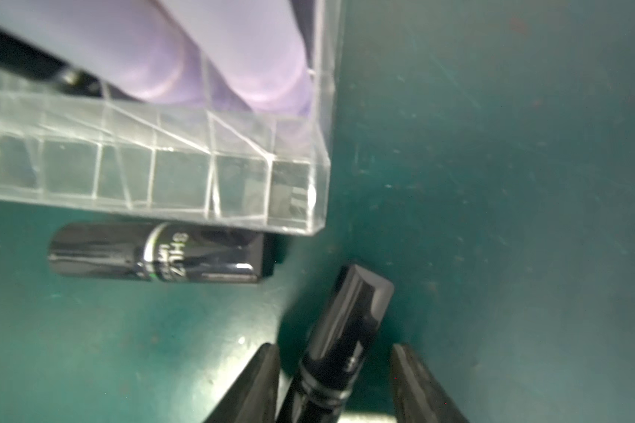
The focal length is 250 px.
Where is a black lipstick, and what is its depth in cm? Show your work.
Location: (345, 332)
Edge pixels: (306, 350), (358, 373)
Size in the image = sqrt((358 - 306)^2 + (373 - 350)^2) = 57 px
True size ≈ 1.9 cm
Depth = focal length * true size / size in the image = 250 * 1.9 / 57 = 8.3 cm
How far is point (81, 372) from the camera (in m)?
0.107
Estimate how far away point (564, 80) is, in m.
0.097
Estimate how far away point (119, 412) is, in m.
0.106
